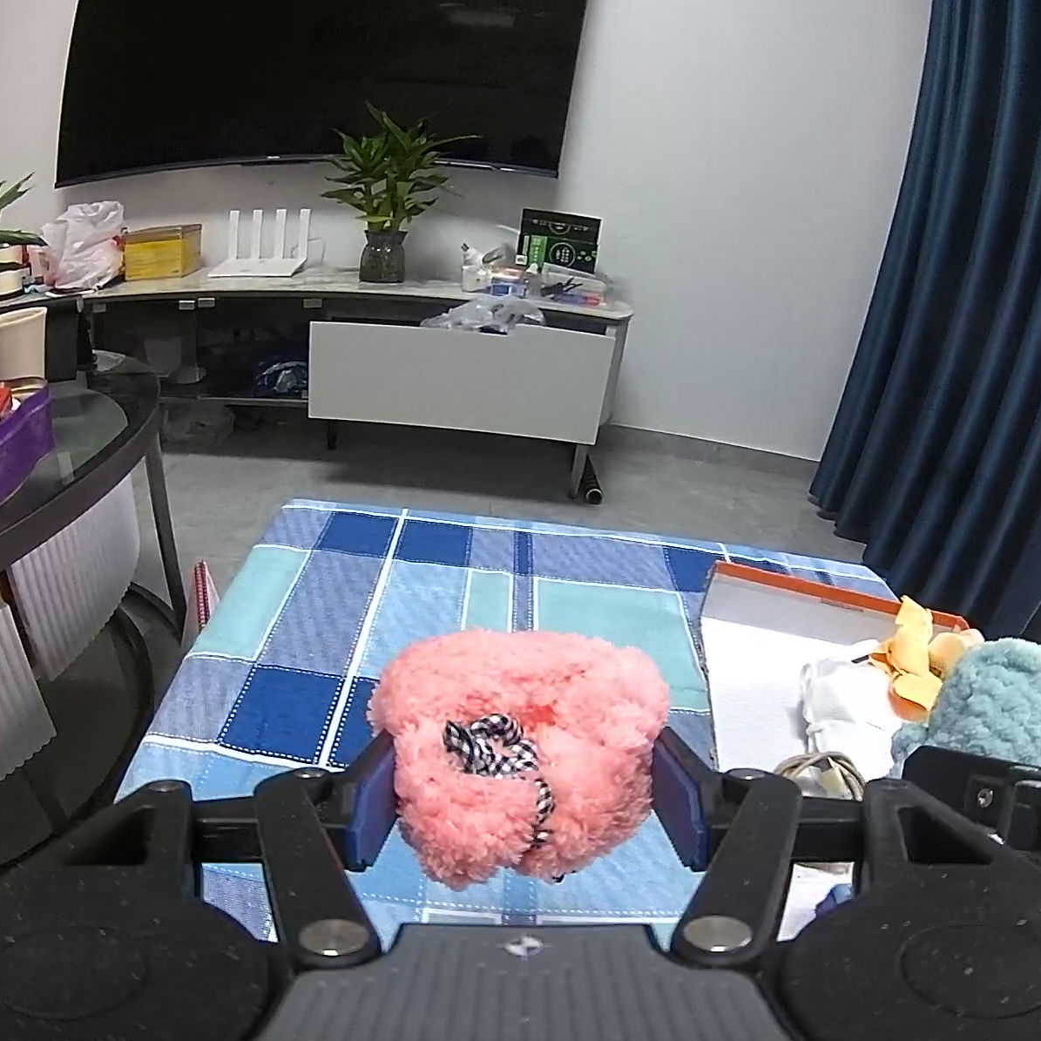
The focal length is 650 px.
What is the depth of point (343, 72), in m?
1.14
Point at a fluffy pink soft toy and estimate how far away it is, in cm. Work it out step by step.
Location: (591, 701)
Edges: (511, 633), (539, 876)
Span in pixels = sqrt((539 - 511)^2 + (876 - 633)^2) = 245 px
Real span ≈ 5.9 cm
Distance = focal length * real span / span in pixels = 650 * 5.9 / 245 = 15.7 cm
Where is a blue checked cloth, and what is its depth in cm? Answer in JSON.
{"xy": [339, 587], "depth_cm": 46.6}
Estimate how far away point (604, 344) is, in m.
1.21
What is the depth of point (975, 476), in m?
1.11
